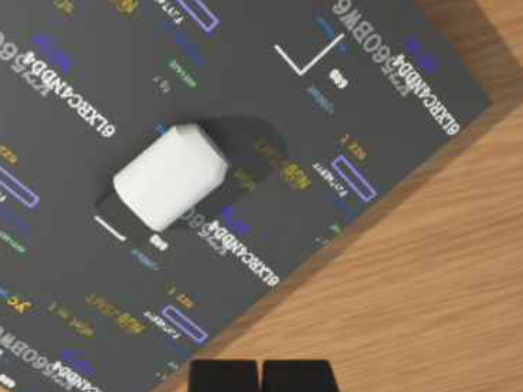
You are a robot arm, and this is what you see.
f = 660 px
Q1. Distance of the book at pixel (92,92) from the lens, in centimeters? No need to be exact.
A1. 24 centimeters.

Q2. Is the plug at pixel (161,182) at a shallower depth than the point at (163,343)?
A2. Yes.

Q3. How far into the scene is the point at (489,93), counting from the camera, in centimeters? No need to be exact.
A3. 29 centimeters.

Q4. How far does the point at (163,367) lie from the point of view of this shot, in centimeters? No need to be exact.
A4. 30 centimeters.

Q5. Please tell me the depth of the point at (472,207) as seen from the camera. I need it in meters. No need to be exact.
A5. 0.31 meters.

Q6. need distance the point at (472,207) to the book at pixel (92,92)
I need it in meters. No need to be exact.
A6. 0.18 meters.

